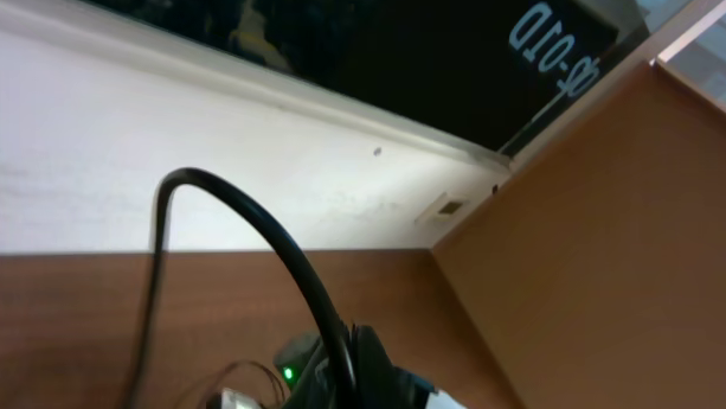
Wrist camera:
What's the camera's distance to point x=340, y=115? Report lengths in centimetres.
The camera sees point x=340, y=115 at a depth of 64.4 cm.
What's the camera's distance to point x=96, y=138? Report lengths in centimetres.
The camera sees point x=96, y=138 at a depth of 47.7 cm.
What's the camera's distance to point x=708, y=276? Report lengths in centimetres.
The camera sees point x=708, y=276 at a depth of 81.7 cm.
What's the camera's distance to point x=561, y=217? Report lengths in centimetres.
The camera sees point x=561, y=217 at a depth of 104.0 cm.
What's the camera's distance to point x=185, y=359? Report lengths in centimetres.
The camera sees point x=185, y=359 at a depth of 60.3 cm.
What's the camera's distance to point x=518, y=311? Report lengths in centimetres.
The camera sees point x=518, y=311 at a depth of 109.8 cm.
